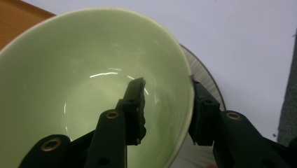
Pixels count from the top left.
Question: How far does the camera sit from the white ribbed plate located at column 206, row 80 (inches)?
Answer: approximately 5.1 inches

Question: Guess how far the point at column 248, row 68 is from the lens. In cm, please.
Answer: approximately 16.7 centimeters

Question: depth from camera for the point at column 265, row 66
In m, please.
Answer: approximately 0.167 meters

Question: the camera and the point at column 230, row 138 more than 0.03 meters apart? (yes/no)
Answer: yes

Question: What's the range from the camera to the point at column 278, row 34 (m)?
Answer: approximately 0.184 meters

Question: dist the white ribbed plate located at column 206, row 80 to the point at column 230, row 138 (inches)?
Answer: approximately 3.0 inches

